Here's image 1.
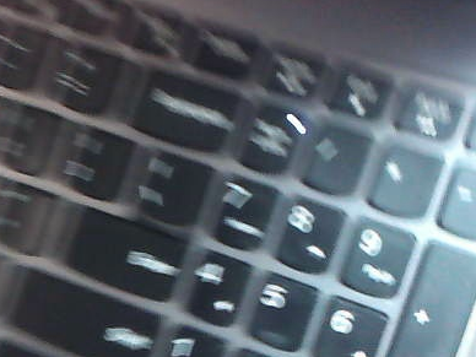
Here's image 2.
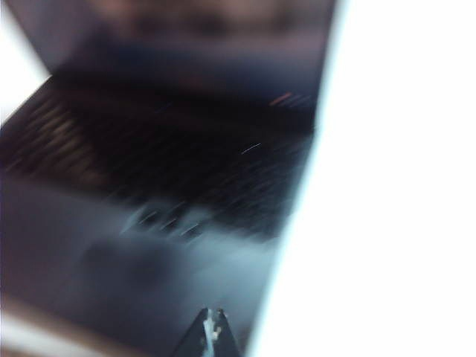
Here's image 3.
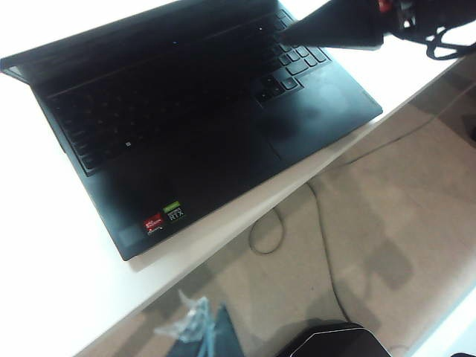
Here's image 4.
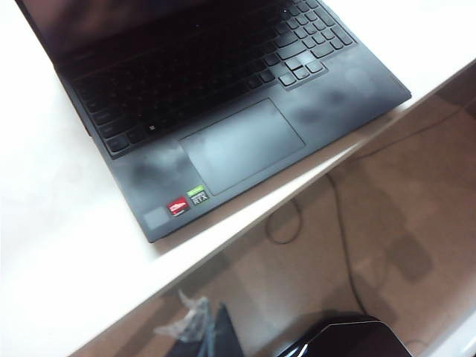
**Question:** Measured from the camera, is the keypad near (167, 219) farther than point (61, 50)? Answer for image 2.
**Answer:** no

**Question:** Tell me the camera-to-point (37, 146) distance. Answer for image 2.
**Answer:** about 37.3 cm

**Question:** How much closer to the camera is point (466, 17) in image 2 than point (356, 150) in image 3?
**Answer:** 90.7 cm

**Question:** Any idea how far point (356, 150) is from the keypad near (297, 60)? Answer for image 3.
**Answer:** about 98.5 cm

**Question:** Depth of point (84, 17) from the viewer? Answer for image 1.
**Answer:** about 13.7 cm

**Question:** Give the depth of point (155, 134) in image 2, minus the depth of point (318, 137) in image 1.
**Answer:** 23.6 cm

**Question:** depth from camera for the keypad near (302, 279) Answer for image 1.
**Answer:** about 12.7 cm

